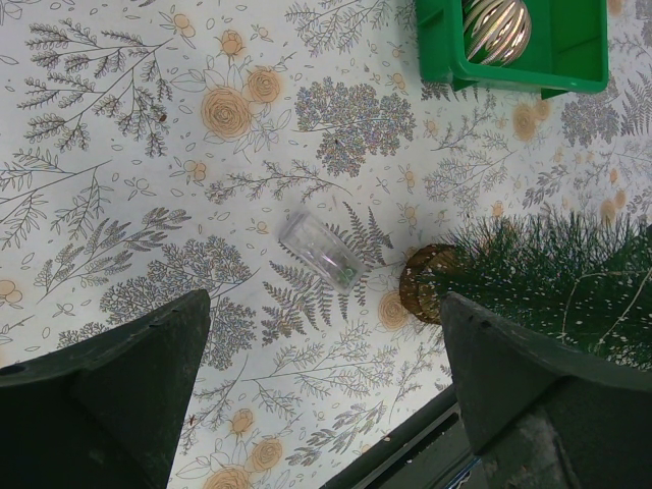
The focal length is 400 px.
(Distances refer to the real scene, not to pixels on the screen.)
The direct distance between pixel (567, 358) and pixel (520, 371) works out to one centimetre.
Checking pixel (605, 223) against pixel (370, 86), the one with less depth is pixel (370, 86).
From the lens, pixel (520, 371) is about nine centimetres away.
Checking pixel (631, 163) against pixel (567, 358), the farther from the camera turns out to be pixel (631, 163).
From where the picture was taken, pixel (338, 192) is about thirty-six centimetres away.
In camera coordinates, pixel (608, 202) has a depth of fifty-eight centimetres.
